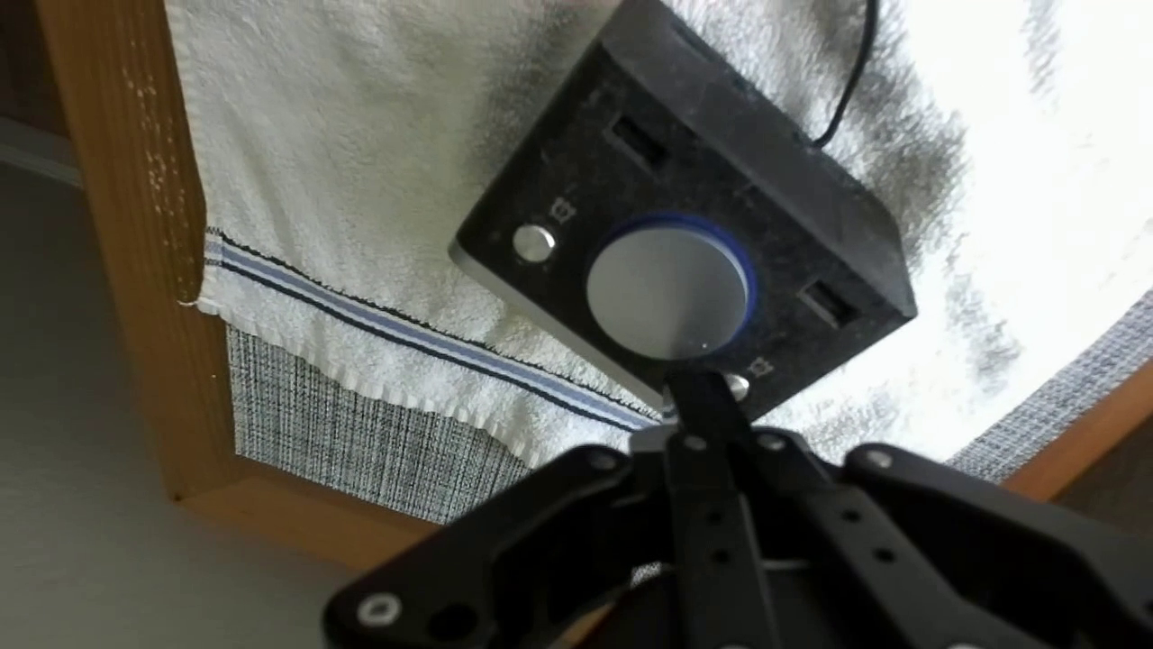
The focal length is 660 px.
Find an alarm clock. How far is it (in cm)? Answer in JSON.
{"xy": [689, 202], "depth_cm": 14.7}
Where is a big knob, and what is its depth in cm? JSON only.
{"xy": [668, 297], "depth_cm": 15.9}
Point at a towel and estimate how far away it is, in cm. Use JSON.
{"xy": [388, 217], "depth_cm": 24.2}
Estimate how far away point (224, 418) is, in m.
0.344
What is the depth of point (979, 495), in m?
0.109
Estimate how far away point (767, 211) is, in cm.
14.5
